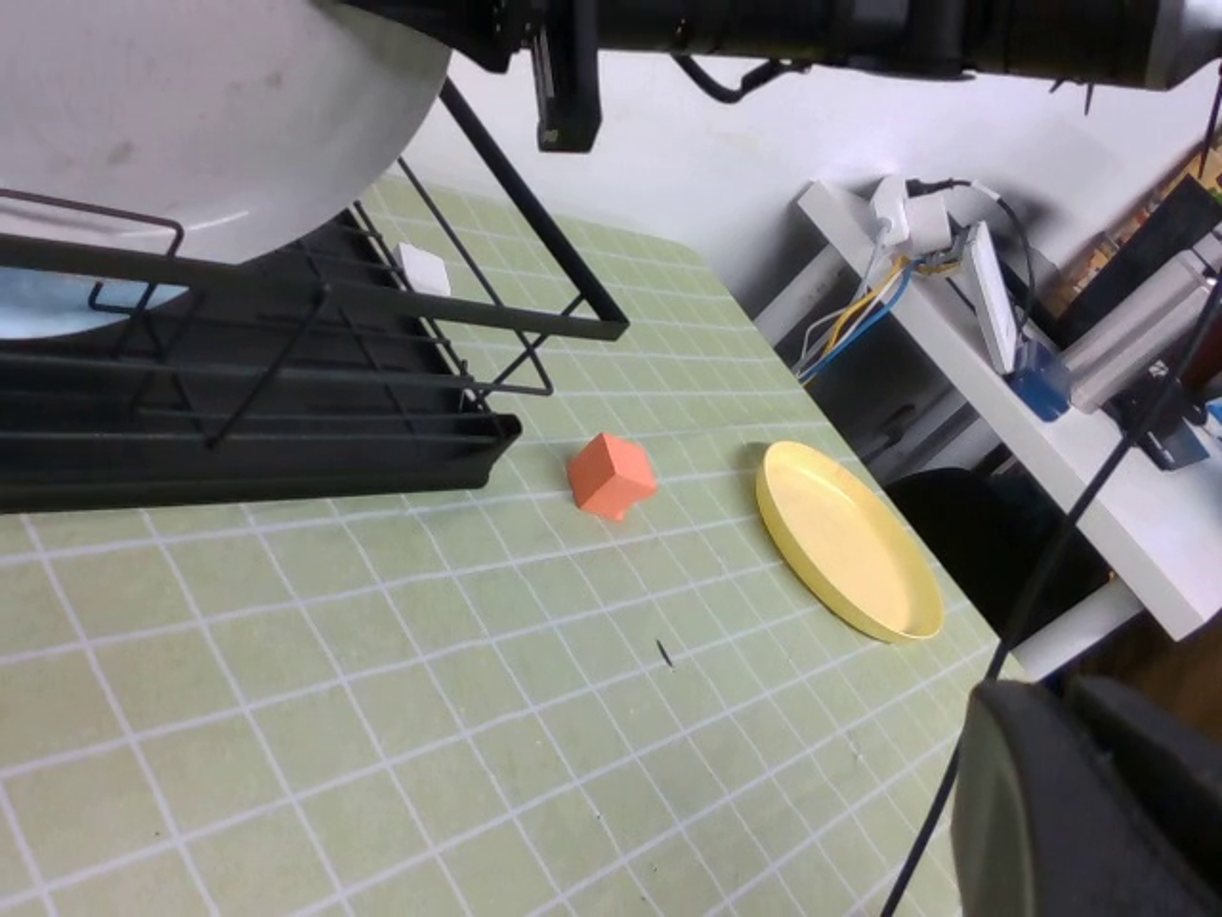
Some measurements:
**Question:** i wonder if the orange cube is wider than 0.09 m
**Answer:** nope

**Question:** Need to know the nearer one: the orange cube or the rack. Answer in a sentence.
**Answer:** Of the rack and the orange cube, the one nearer the lens is the rack.

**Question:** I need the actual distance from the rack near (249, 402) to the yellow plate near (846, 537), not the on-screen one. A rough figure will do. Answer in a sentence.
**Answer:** The segment joining the rack and the yellow plate has a length of 0.59 m.

